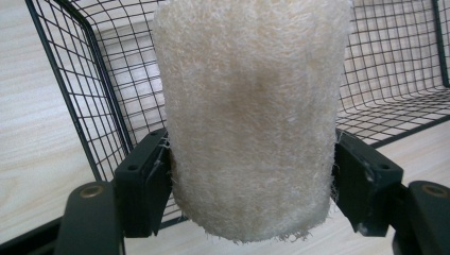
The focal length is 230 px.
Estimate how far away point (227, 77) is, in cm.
6.0
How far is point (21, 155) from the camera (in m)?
0.183
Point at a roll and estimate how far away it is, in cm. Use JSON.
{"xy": [249, 118], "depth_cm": 6.4}
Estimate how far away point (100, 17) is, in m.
0.188
